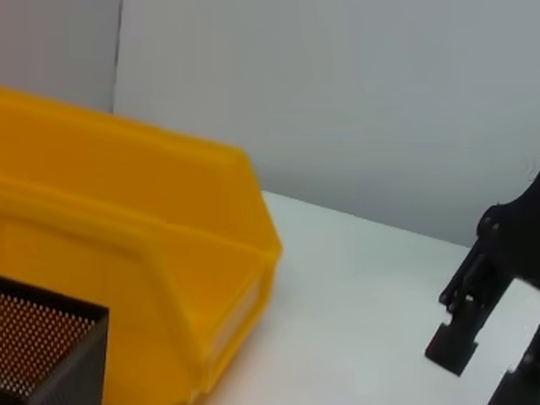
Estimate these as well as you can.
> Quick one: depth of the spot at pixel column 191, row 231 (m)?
about 0.588 meters
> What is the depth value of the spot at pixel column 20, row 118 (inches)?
about 23.6 inches
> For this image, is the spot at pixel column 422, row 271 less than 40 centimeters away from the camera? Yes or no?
no
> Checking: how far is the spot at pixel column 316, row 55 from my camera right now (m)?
about 0.806 meters
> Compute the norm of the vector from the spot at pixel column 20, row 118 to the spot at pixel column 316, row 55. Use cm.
about 30.1 centimeters
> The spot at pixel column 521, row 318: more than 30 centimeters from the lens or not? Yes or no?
yes
